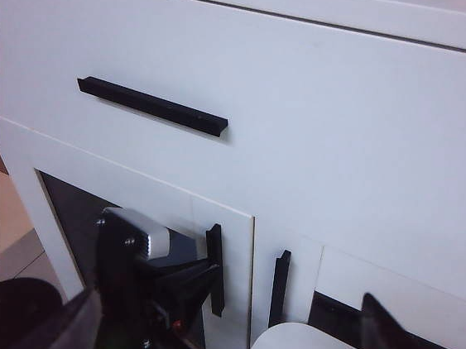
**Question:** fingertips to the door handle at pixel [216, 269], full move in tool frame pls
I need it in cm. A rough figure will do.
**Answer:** 4 centimetres left; 23 centimetres down; 21 centimetres forward.

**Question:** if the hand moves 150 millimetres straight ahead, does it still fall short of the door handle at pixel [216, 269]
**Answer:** Yes.

